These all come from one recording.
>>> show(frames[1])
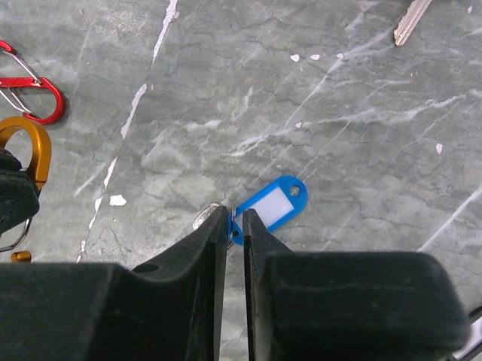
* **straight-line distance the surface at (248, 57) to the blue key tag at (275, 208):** 0.08 m.
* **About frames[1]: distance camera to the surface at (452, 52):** 0.16 m.
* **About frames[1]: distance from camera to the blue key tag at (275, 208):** 0.16 m.
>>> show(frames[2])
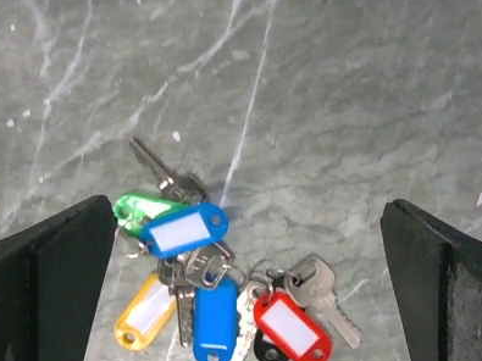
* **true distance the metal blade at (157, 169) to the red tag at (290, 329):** 0.11 m.
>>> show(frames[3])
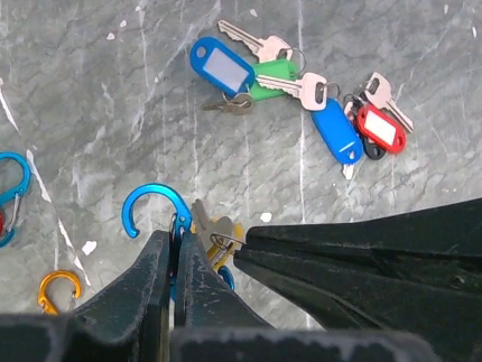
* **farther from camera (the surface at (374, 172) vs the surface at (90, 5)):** The surface at (374, 172).
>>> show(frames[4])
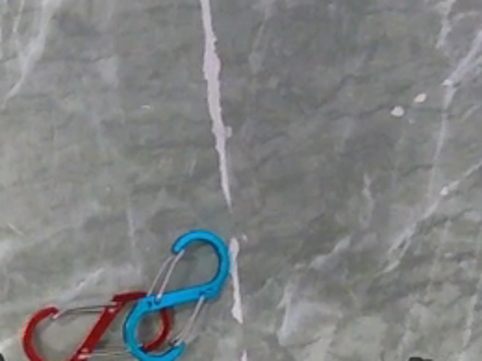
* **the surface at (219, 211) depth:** 0.27 m.
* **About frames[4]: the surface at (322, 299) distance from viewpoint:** 0.27 m.
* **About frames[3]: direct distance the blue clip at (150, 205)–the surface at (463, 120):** 0.25 m.
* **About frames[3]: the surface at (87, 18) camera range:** 0.24 m.
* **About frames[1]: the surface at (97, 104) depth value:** 0.15 m.
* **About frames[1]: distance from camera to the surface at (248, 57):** 0.16 m.
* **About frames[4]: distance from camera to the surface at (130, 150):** 0.27 m.
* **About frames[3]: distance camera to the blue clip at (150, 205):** 0.26 m.
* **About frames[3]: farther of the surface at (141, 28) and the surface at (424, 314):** The surface at (141, 28).
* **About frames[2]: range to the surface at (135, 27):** 0.25 m.
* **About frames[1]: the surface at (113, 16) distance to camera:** 0.15 m.
